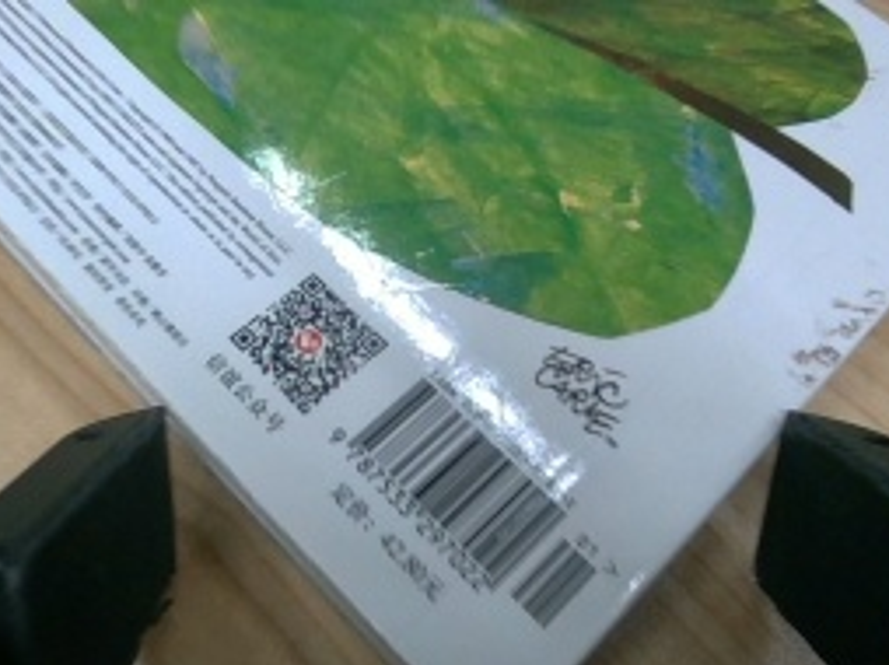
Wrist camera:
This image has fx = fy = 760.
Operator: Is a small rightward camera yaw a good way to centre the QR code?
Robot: no
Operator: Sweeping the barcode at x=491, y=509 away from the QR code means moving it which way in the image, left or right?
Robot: right
